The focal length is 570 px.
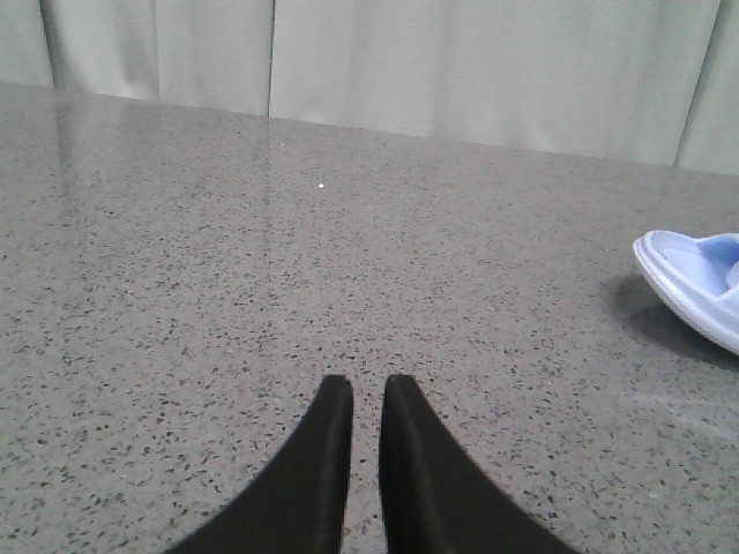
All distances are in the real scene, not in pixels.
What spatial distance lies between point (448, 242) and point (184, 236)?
16.8 centimetres

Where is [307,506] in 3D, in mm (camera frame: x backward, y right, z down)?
(-69, -8, 30)

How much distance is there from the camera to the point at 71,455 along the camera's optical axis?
7.55 inches

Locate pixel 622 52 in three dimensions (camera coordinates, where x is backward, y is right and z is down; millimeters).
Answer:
(-575, 253, -202)

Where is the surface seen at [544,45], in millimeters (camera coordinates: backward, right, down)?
(-581, 177, -212)

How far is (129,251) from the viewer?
323 millimetres

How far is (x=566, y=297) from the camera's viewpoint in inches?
12.83

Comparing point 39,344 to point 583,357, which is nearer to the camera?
point 39,344

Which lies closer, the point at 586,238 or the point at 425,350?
the point at 425,350

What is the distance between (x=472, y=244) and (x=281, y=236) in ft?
0.414

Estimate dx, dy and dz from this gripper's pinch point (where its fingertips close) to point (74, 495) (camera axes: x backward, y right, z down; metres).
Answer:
(-0.062, -0.091, 0.042)

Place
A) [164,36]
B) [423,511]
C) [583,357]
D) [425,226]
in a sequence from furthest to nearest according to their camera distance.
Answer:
[164,36], [425,226], [583,357], [423,511]

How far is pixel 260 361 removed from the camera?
0.245m

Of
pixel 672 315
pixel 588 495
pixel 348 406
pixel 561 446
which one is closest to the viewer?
pixel 348 406

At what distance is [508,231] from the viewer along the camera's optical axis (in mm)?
405

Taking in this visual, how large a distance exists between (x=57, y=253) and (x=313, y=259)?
13.9cm

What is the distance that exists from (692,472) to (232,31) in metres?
0.557

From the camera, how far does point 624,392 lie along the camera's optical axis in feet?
0.828

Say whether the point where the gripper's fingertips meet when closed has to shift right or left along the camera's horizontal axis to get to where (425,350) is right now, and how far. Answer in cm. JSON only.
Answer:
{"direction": "right", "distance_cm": 2.6}

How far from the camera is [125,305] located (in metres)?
0.274

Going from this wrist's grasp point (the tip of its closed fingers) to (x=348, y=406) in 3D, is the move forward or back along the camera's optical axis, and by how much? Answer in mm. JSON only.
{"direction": "back", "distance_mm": 19}

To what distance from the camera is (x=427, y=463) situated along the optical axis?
81mm

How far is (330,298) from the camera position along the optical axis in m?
0.298

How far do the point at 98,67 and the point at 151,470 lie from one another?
0.568m

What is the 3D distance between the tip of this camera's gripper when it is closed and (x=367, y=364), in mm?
136

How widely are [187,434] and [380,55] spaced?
0.477 m

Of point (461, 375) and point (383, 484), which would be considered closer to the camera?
point (383, 484)
